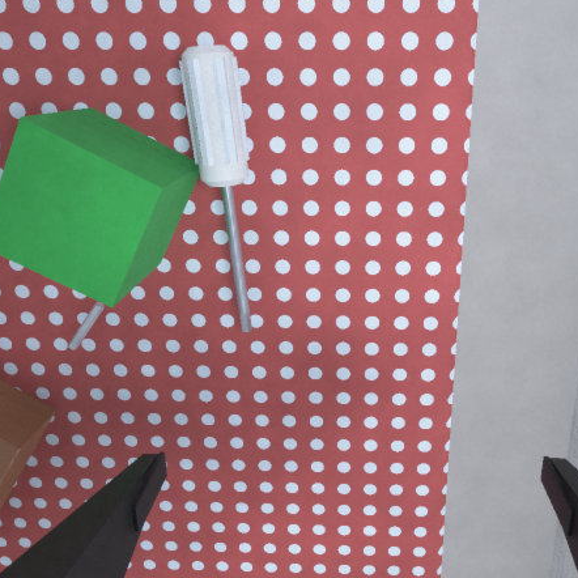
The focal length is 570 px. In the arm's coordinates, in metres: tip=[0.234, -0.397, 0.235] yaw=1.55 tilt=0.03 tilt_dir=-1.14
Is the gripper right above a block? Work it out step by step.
Block: pixel (88, 202)
Going straight down, the gripper lands at: (362, 273)
Gap right in the image ≈ -0.104 m
Gap up in the image ≈ 0.048 m
Image right, in the arm's axes = (cos(yaw), sin(yaw)) = (cos(1.55), sin(1.55)) = (0.021, 1.000)
Image up, in the arm's axes = (-sin(yaw), cos(yaw)) = (-1.000, 0.021)
Move = gap right × image right + gap up × image up = -0.104 × (0.021, 1.000) + 0.048 × (-1.000, 0.021) = (-0.050, -0.103) m
Target = tip + move = (0.234, -0.397) + (-0.050, -0.103) = (0.184, -0.500) m
Length of the move = √((-0.050)² + (-0.103)²) = 0.114 m
Lined up (within 0.02 m)? 0.114 ≥ 0.02, so no
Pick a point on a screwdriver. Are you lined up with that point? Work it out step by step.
Screwdriver: pixel (219, 140)
Going straight down, the gripper lands at: (362, 273)
Gap right in the image ≈ -0.061 m
Gap up in the image ≈ 0.067 m
Image right, in the arm's axes = (cos(yaw), sin(yaw)) = (cos(1.55), sin(1.55)) = (0.021, 1.000)
Image up, in the arm's axes = (-sin(yaw), cos(yaw)) = (-1.000, 0.021)
Move = gap right × image right + gap up × image up = -0.061 × (0.021, 1.000) + 0.067 × (-1.000, 0.021) = (-0.068, -0.060) m
Target = tip + move = (0.234, -0.397) + (-0.068, -0.060) = (0.166, -0.457) m
Length of the move = √((-0.068)² + (-0.060)²) = 0.091 m
Lined up (within 0.02 m)? 0.091 ≥ 0.02, so no
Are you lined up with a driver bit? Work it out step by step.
Driver bit: pixel (86, 326)
Going straight down, the gripper lands at: (362, 273)
Gap right in the image ≈ -0.140 m
Gap up in the image ≈ -0.030 m
Image right, in the arm's axes = (cos(yaw), sin(yaw)) = (cos(1.55), sin(1.55)) = (0.021, 1.000)
Image up, in the arm's axes = (-sin(yaw), cos(yaw)) = (-1.000, 0.021)
Move = gap right × image right + gap up × image up = -0.140 × (0.021, 1.000) + (-0.030) × (-1.000, 0.021) = (0.027, -0.141) m
Target = tip + move = (0.234, -0.397) + (0.027, -0.141) = (0.261, -0.538) m
Length of the move = √(0.027² + (-0.141)²) = 0.144 m
Lined up (within 0.02 m)? 0.144 ≥ 0.02, so no
